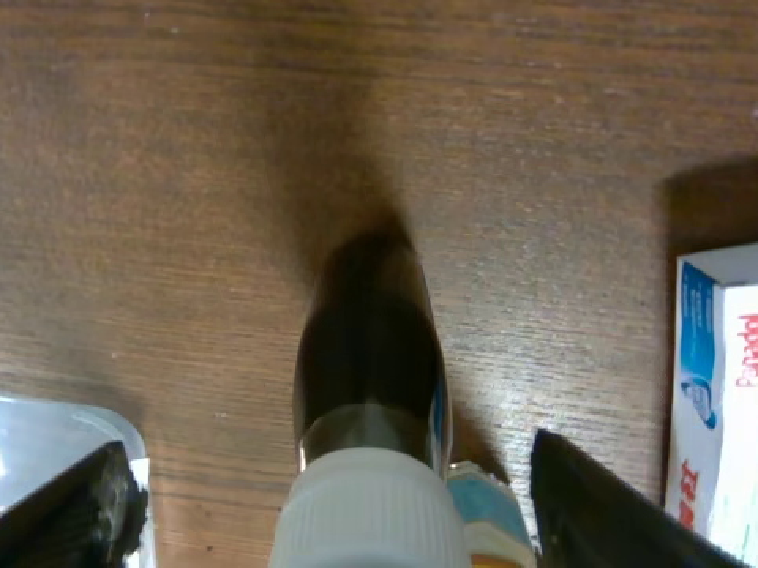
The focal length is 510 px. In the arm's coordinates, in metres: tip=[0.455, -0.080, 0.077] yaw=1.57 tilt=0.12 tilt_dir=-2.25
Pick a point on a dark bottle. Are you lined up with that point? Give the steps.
Dark bottle: pixel (371, 403)
Where the gripper would land: (335, 297)
Gap right in the image ≈ 0.011 m
Gap up in the image ≈ 0.014 m (measured parallel to the ground, though from here the point appears below the landing spot)
Image right, in the arm's axes = (cos(yaw), sin(yaw)) = (cos(1.57), sin(1.57)) = (0.001, 1.000)
Image up, in the arm's axes = (-sin(yaw), cos(yaw)) = (-1.000, 0.001)
Move = gap right · image right + gap up · image up = 0.011 · (0.001, 1.000) + 0.014 · (-1.000, 0.001) = (-0.014, 0.011) m
Target = tip + move = (0.455, -0.080) + (-0.014, 0.011) = (0.441, -0.069) m
Length of the move = √((-0.014)² + 0.011²) = 0.018 m
Lined up (within 0.02 m)? 0.018 < 0.02, so yes
